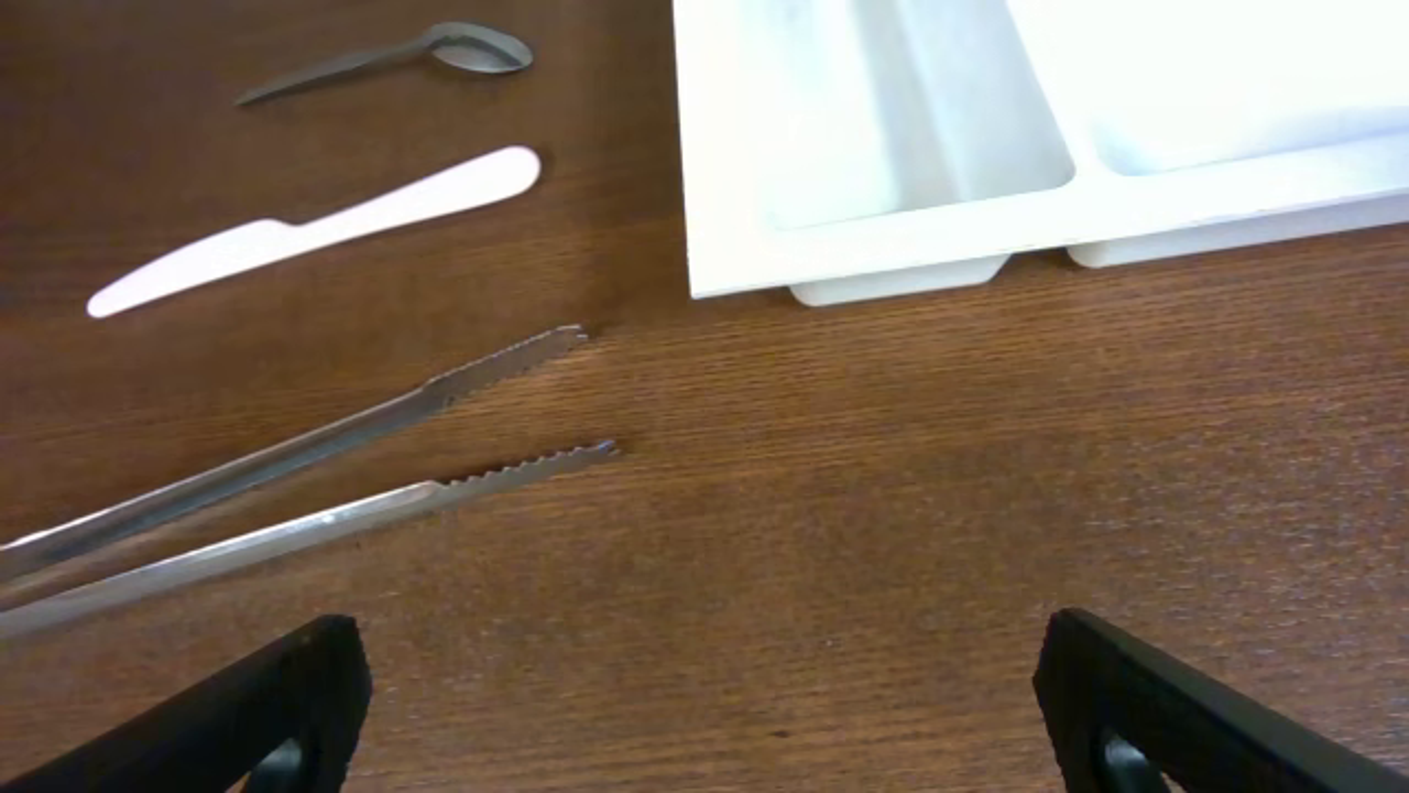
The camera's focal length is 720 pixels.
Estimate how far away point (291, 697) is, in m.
0.079
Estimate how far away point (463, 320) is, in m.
0.231
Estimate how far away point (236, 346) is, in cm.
24.3
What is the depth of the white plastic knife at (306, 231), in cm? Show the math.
Physical size ≈ 17.5 cm
Edge pixels: (94, 294), (540, 163)
Size in pixels = √((540 - 94)² + (294 - 163)²) = 465 px
Distance from the camera = focal length · physical size / size in pixels = 720 · 17.5 / 465 = 27.1 cm
